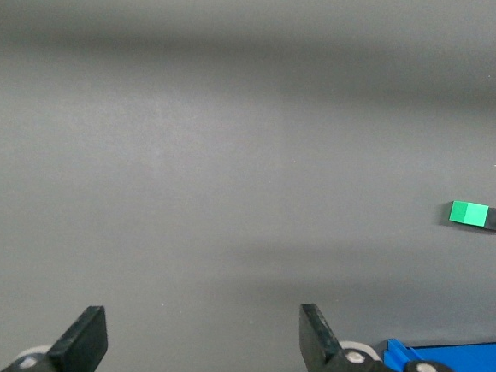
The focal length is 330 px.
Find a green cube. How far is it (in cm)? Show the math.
Pixel: (466, 213)
Edges: (466, 224), (470, 203)
Size in pixels = √((470 − 466)² + (224 − 203)²) = 21 px
Real size ≈ 3.6 cm
Distance from the camera = focal length × real size ÷ size in pixels = 330 × 3.6 ÷ 21 = 56.6 cm
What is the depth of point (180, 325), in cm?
59.1
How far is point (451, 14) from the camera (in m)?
0.551
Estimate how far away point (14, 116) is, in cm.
56.3
